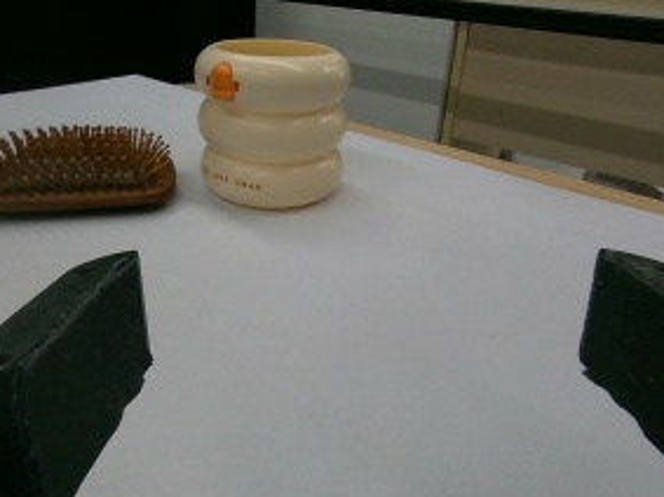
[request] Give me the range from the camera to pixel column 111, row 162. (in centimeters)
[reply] 33 centimeters
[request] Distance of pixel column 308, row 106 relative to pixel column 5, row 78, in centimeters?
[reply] 131 centimeters
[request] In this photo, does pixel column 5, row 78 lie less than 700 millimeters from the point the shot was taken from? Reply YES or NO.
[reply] NO
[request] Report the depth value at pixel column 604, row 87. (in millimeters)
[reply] 1269 millimeters
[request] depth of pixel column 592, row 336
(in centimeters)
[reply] 10 centimeters
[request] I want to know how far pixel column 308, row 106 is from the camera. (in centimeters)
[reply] 32 centimeters
